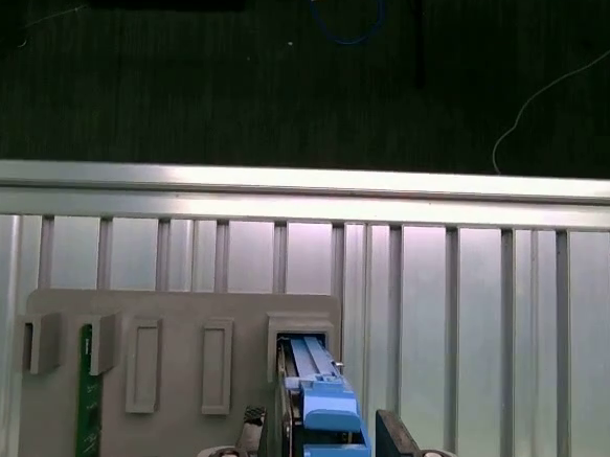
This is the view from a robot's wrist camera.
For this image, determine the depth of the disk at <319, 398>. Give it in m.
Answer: Approximately 0.126 meters
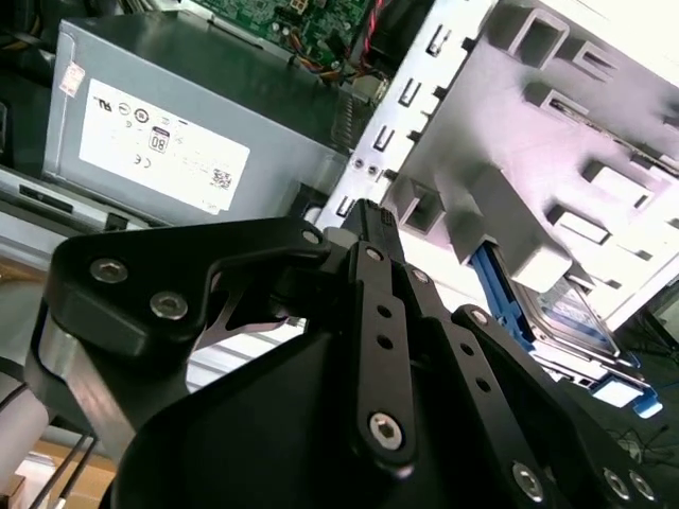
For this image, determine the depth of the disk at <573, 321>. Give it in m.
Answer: Approximately 0.306 meters
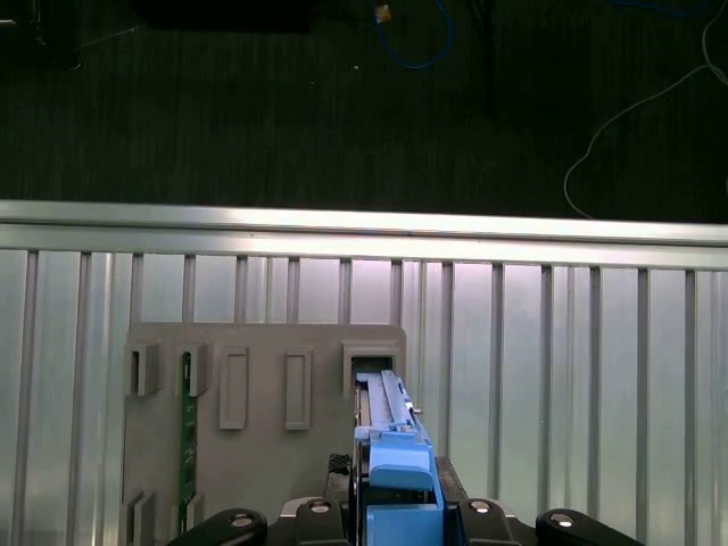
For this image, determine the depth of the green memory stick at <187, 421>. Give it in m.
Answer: Approximately 0.315 meters
